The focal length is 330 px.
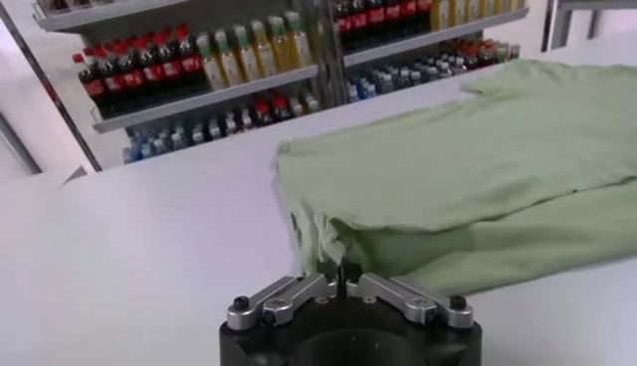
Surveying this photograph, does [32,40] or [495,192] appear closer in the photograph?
[495,192]

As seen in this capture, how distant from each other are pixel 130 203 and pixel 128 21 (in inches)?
48.24

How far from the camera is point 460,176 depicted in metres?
0.356

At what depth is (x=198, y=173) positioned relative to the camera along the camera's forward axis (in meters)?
0.483

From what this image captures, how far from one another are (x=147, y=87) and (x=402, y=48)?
1010 millimetres

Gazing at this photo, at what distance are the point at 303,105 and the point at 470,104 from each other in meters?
1.030

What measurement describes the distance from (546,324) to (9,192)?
769 mm

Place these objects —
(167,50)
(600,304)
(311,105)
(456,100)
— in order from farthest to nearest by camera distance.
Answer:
(311,105) → (167,50) → (456,100) → (600,304)

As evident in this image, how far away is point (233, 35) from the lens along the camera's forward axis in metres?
1.237

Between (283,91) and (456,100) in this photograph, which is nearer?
(456,100)

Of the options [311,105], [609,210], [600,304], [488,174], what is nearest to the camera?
[600,304]

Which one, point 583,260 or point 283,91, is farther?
point 283,91

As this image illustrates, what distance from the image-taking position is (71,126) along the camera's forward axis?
1.101 meters

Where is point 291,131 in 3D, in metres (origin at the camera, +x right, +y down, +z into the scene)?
(-0.051, -0.092, 0.551)

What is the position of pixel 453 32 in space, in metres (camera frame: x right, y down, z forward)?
(0.552, -0.644, 1.359)

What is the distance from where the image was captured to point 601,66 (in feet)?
1.786

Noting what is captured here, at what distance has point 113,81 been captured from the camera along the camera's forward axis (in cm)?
115.2

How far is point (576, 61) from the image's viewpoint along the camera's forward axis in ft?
1.966

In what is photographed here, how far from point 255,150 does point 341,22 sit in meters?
0.977

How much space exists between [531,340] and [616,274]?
95mm

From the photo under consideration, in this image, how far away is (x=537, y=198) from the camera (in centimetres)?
31.2

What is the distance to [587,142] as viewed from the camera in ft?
1.233

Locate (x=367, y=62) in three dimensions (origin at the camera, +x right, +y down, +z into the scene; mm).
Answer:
(223, -598, 1571)
